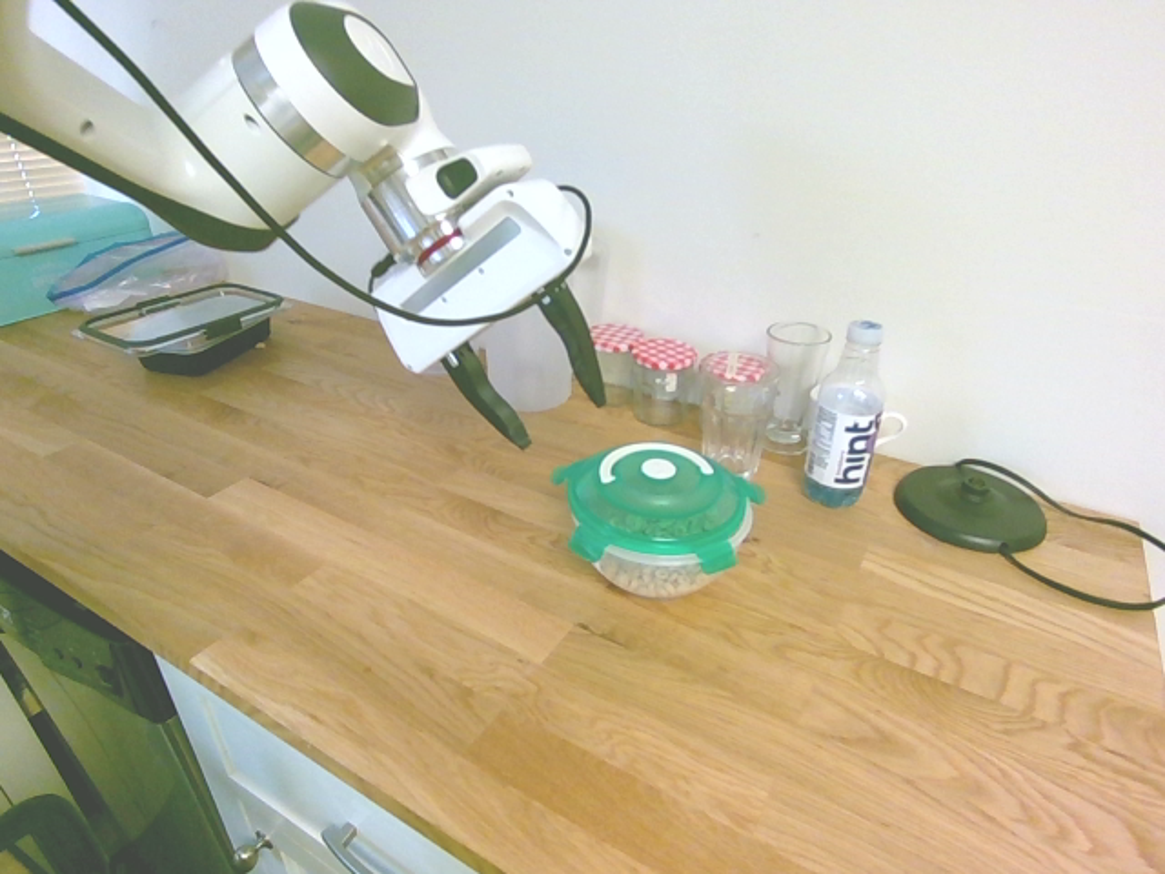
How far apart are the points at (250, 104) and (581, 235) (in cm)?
22.1
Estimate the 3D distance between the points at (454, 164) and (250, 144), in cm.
12.8
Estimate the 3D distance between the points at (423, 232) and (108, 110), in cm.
19.6
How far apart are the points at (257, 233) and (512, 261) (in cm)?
17.3
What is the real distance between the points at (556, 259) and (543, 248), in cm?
1.2
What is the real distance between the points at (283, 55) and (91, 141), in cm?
11.3
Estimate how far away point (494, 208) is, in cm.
50.2
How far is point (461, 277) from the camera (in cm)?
54.3
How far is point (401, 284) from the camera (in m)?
0.571
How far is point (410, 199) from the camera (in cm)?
50.8
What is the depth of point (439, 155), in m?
0.517
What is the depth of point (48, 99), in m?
0.351
